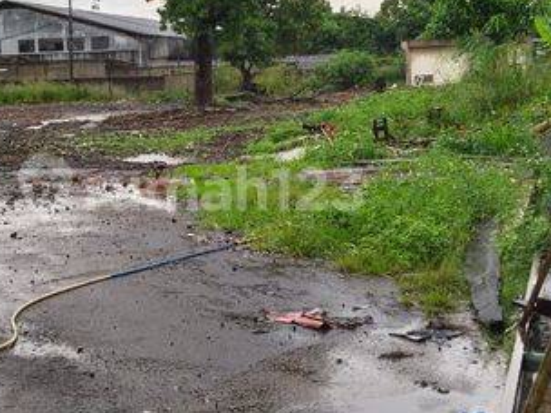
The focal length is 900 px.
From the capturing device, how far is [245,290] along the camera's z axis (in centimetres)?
775

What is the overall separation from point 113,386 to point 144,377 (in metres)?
0.24

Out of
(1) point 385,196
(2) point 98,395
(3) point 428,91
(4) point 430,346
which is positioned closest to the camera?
(2) point 98,395

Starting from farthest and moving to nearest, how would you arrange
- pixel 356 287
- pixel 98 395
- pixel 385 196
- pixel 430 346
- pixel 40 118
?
pixel 40 118 → pixel 385 196 → pixel 356 287 → pixel 430 346 → pixel 98 395

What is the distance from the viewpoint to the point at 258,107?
34303mm

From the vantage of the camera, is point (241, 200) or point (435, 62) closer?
point (241, 200)

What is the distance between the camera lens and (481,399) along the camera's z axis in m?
5.46

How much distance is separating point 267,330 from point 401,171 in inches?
239

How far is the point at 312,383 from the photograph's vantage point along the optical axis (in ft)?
18.7

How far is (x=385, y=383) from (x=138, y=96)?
135ft

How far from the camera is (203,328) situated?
266 inches

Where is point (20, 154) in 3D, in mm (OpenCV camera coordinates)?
(-5443, -1105, 18751)

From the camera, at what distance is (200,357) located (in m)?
6.11

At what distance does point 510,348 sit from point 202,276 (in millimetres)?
2997

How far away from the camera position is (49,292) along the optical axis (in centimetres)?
754

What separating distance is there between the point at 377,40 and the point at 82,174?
47729 mm

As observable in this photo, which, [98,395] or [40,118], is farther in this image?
[40,118]

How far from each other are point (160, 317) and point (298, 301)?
3.88ft

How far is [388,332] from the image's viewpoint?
21.9 feet

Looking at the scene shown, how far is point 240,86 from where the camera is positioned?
46.8 meters

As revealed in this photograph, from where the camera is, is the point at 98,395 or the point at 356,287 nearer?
the point at 98,395

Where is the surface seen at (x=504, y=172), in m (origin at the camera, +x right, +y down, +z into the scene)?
(2.80, -0.42, 11.36)

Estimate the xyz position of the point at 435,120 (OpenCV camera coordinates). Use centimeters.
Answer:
(316, -171, 1813)
